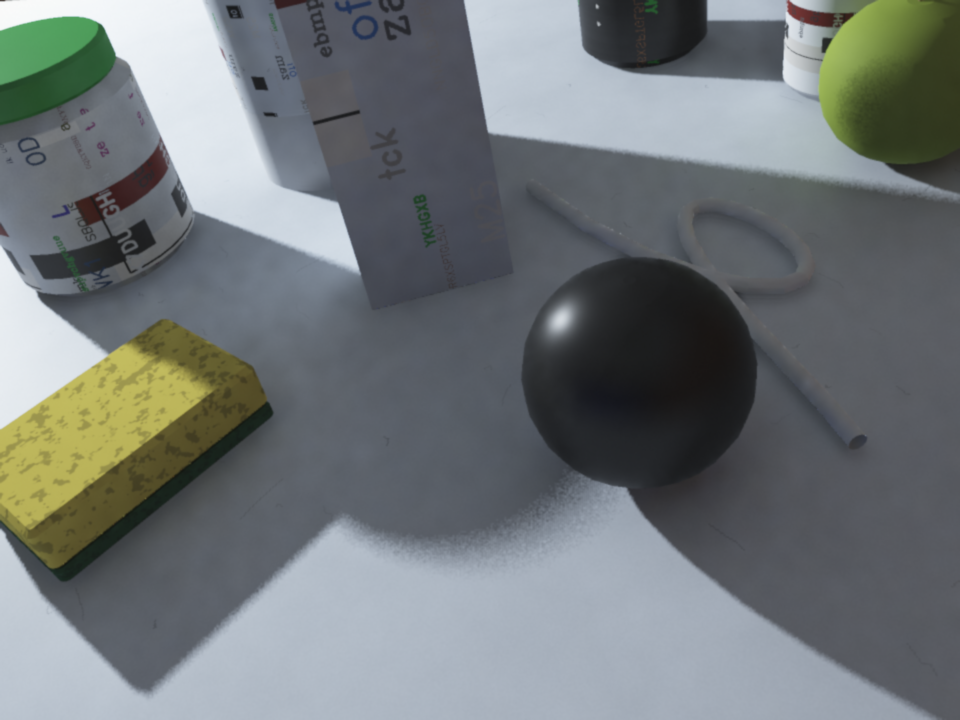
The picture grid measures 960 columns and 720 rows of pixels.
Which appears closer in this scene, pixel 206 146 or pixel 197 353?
pixel 197 353

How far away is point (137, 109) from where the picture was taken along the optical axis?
389mm

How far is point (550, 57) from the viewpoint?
0.518 metres

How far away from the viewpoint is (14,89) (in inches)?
13.66

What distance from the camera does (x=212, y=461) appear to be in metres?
0.312

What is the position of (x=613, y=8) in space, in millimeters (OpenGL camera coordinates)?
(68, 180, -466)

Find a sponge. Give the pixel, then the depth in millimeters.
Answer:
(122,443), 292 millimeters

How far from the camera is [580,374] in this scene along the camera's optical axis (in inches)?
9.30

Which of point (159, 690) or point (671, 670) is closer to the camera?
point (671, 670)

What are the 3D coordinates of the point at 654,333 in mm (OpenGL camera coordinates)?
(44, 7, -232)

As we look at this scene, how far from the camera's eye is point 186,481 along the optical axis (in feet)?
1.005

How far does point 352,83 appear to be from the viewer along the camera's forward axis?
1.001ft

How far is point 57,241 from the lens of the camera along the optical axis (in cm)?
38.5

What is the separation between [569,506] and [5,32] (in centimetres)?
32.3

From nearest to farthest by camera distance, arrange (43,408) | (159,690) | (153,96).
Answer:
1. (159,690)
2. (43,408)
3. (153,96)

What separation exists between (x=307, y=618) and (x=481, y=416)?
0.291 ft

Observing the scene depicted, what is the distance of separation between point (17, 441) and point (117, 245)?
12.0 cm

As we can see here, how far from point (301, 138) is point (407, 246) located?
0.378 feet
